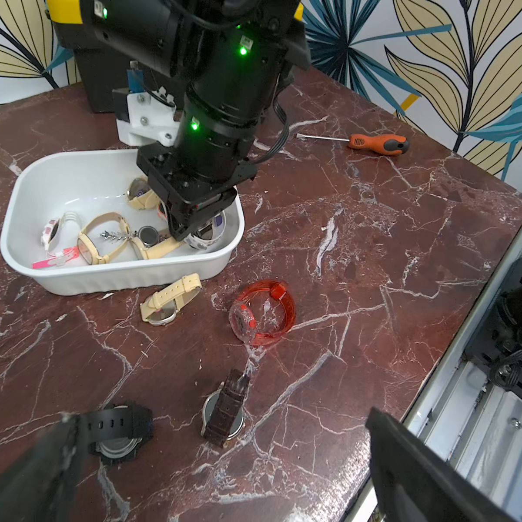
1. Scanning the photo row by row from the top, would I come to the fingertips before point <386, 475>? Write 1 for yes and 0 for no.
1
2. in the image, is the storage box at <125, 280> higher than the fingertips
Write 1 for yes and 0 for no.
1
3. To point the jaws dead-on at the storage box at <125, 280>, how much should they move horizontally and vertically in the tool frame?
left: 10.8 centimeters and down: 7.4 centimeters
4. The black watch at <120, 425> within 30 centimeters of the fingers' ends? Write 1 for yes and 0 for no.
1
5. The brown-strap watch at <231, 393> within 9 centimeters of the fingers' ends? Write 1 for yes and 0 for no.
0
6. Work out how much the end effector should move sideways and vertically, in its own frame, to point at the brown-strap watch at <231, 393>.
right: 0.5 centimeters and down: 10.5 centimeters
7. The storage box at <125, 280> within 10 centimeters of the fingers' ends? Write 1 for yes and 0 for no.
0
